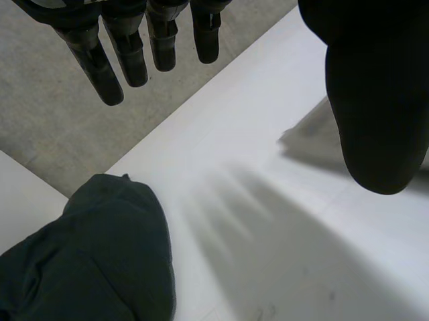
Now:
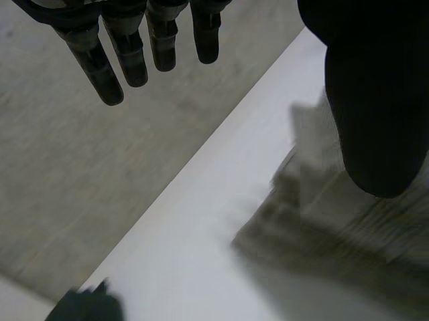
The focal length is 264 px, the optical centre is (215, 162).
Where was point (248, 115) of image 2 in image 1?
[290, 31]
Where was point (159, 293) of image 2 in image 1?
[199, 180]
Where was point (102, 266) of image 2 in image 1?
[116, 167]
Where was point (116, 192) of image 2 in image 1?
[135, 96]
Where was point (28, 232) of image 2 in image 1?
[42, 121]
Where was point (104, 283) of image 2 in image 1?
[127, 175]
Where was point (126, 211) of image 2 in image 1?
[143, 117]
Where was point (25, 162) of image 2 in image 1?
[42, 43]
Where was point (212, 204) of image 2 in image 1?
[255, 107]
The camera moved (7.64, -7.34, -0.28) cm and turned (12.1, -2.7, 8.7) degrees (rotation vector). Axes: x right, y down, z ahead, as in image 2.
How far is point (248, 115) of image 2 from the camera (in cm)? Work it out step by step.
In image 1: (290, 31)
Lens distortion: small
With the camera's turn undone = (290, 31) rotated by (-12.1, 2.7, -8.7) degrees = (282, 84)
Shift in x = 282 - 248 = 34 px
Pixels from centre = 282 - 215 = 67 px
Depth = (focal length * move right - pixels from centre * move ahead) / shift = (264 * 7.64 - 67 * (-0.28)) / 34 = (2016.96 - (-18.76)) / 34 = 2035.72 / 34 = 59.9 cm
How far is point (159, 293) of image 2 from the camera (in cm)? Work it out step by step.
In image 1: (199, 180)
Lens distortion: small
With the camera's turn undone = (199, 180) rotated by (-12.1, 2.7, -8.7) degrees = (218, 239)
Shift in x = 218 - 159 = 59 px
Pixels from centre = 218 - 215 = 3 px
Depth = (focal length * move right - pixels from centre * move ahead) / shift = (264 * 7.64 - 3 * (-0.28)) / 59 = (2016.96 - (-0.84)) / 59 = 2017.8 / 59 = 34.2 cm
